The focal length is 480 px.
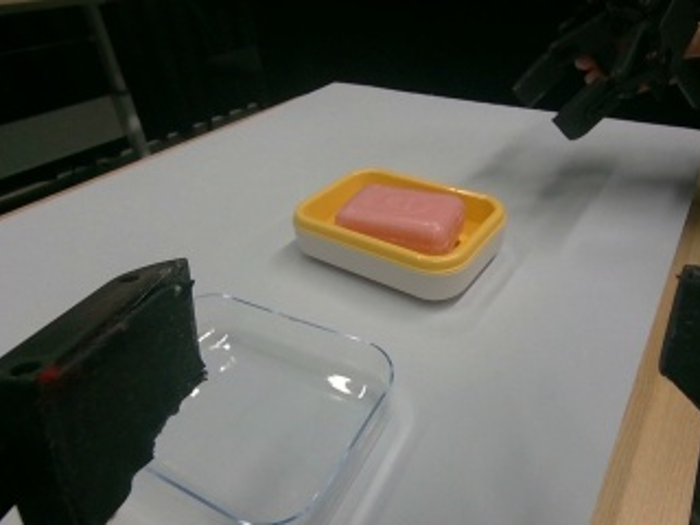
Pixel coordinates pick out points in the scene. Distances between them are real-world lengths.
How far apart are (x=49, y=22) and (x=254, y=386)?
6.662 ft

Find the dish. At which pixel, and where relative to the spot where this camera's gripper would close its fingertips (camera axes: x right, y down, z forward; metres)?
(403, 267), offset (0.014, -0.004, 0.170)

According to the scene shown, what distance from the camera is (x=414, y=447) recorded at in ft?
0.698

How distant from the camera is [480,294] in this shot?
0.296 m

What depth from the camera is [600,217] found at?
1.178 feet

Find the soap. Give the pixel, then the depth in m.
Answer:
(403,217), 0.300 m

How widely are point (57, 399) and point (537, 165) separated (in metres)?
0.456

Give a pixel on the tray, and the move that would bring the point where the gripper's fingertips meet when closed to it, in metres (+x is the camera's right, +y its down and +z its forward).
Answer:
(272, 416), offset (-0.055, 0.068, 0.122)

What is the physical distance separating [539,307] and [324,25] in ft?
3.738

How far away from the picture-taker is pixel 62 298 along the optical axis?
333mm

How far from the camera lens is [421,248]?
0.293 m

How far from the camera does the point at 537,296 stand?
0.947 feet

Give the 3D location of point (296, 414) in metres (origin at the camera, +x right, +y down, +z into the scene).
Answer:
(-0.025, 0.074, 0.234)

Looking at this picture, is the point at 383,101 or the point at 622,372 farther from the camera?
the point at 383,101

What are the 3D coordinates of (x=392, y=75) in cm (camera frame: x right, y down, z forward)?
(10.0, -42.9, 108.4)

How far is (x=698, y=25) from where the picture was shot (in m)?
0.297

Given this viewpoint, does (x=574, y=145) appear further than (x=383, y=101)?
No

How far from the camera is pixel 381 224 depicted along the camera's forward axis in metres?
0.301

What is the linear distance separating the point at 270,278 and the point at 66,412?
27.0cm
